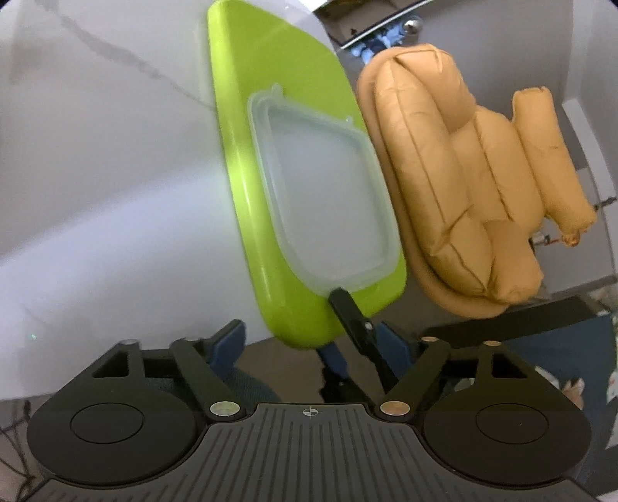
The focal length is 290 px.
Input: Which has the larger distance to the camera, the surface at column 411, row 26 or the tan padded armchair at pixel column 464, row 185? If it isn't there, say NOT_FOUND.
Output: The surface at column 411, row 26
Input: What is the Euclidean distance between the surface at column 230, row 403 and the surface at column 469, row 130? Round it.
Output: 1.22m
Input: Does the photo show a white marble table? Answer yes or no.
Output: Yes
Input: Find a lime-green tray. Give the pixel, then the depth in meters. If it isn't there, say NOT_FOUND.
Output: column 240, row 216, 0.21m
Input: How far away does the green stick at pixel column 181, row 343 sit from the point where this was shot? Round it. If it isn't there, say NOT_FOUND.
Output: NOT_FOUND
